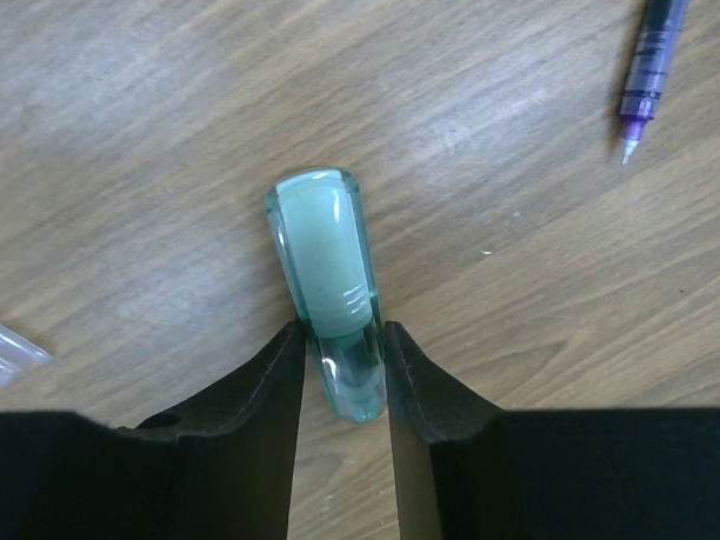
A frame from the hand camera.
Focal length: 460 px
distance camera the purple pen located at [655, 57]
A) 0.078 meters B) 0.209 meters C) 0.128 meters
C)
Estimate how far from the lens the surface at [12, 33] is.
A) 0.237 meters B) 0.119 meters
B)
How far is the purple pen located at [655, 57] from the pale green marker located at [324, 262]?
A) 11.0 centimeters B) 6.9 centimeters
A)
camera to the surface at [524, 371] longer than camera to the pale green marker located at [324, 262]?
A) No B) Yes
B)
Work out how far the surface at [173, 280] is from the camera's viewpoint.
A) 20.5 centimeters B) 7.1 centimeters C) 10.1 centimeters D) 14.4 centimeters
D)
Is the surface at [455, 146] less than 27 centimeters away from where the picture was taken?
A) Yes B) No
A)
